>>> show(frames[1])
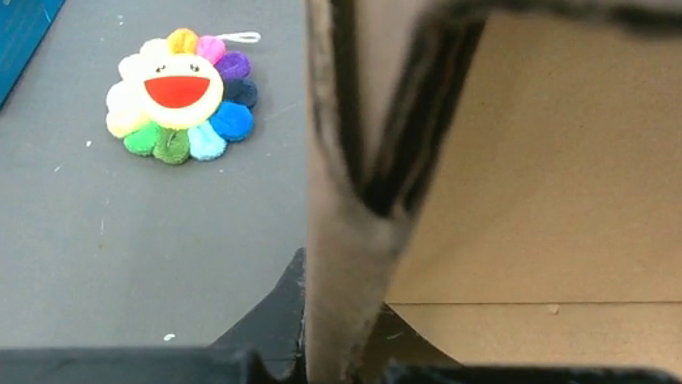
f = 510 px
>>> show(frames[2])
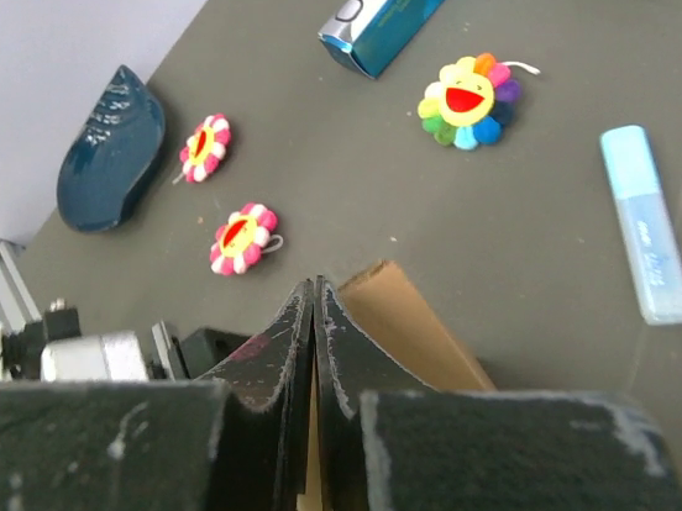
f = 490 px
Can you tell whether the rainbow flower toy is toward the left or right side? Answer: right
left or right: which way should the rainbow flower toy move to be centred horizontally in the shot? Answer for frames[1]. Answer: right
